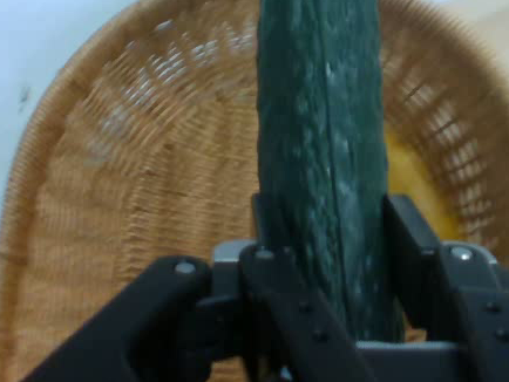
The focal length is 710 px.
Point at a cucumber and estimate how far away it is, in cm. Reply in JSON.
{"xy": [323, 95], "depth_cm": 16.6}
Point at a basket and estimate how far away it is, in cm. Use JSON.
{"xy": [120, 211], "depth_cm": 41.5}
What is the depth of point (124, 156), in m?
0.421
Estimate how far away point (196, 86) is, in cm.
43.0
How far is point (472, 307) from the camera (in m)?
0.110
